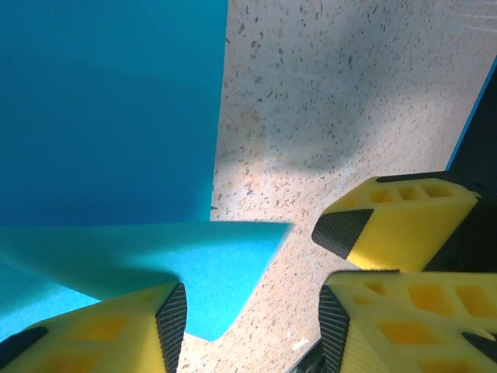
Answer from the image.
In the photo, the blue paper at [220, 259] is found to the left of the gripper.
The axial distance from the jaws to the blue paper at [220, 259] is 7 millimetres.
